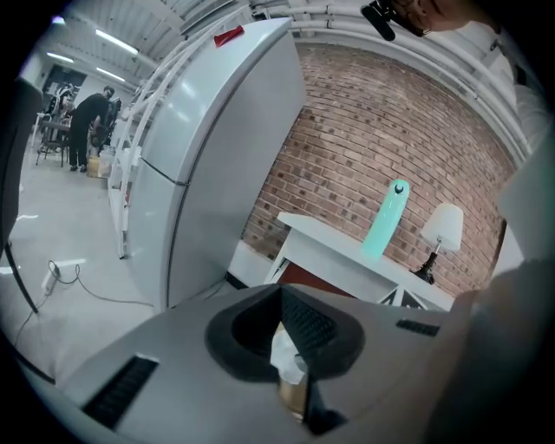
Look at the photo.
Need depth of the point at (362, 191) from the camera.
Options: 68 centimeters | 34 centimeters
Answer: 68 centimeters
Work out how far the point at (264, 140) is from the camera's viewpoint.
Options: 486 centimeters | 118 centimeters | 58 centimeters | 239 centimeters
Answer: 58 centimeters
What distance is there between the point at (166, 186) and the point at (264, 140)?
Options: 24 centimeters | 48 centimeters | 6 centimeters | 12 centimeters
Answer: 48 centimeters
The point at (304, 171) from the point at (244, 246), distance?
Options: 34 centimeters | 65 centimeters
Answer: 65 centimeters
The point at (244, 246) — depth?
Options: 91 centimeters | 48 centimeters
Answer: 91 centimeters
Compute the depth of the point at (367, 211) in camera coordinates.
Options: 34 centimeters | 135 centimeters | 68 centimeters | 17 centimeters
Answer: 68 centimeters
